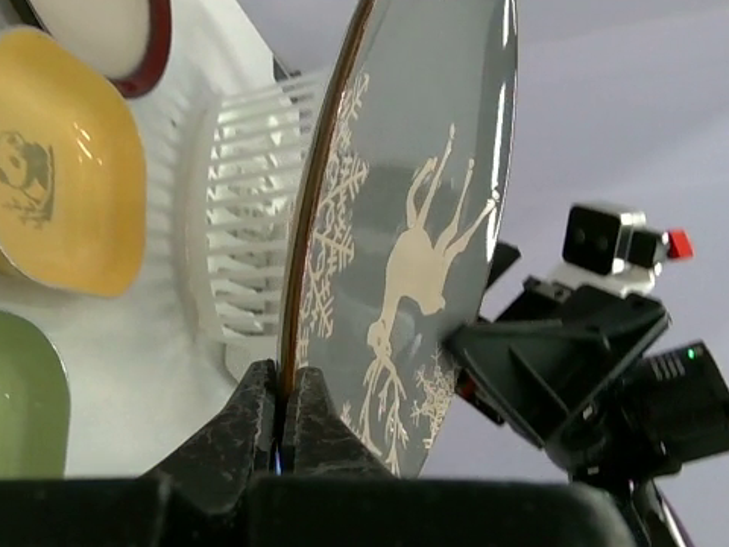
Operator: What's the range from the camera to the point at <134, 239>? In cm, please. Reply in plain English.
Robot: The estimated depth of the point at <134, 239> from the camera is 39.9 centimetres.
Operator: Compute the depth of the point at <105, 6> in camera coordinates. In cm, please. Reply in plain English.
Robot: Seen from the camera, the point at <105, 6> lies at a depth of 44.3 centimetres.
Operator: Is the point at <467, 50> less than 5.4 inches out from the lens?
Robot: no
